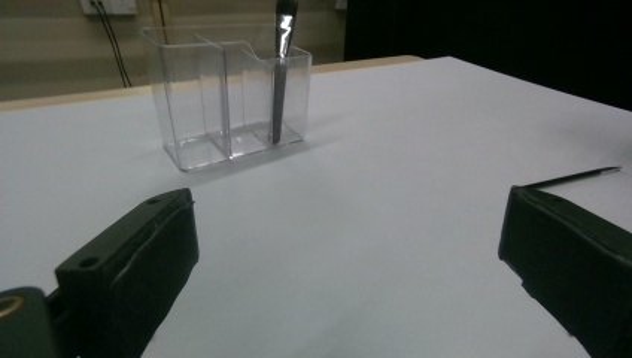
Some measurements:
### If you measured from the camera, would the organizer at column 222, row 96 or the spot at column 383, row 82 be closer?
organizer at column 222, row 96

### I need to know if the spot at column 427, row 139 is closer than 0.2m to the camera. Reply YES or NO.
NO

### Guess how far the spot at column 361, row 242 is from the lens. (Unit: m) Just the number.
0.223

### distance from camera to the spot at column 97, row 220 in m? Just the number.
0.218

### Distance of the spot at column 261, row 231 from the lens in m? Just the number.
0.223

